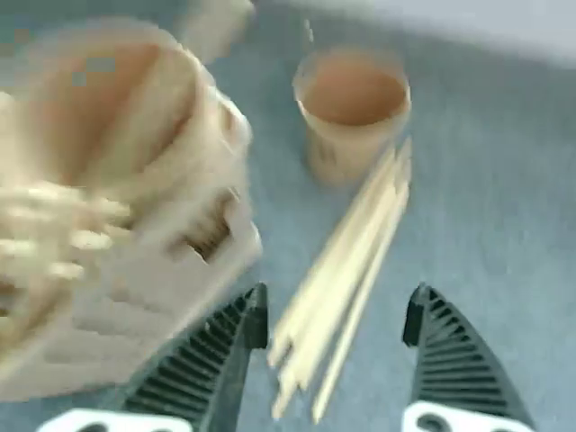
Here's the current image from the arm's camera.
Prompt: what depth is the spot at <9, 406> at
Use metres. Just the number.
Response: 0.272

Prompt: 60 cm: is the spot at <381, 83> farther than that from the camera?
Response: No

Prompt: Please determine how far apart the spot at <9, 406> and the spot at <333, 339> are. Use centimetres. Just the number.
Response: 22.6

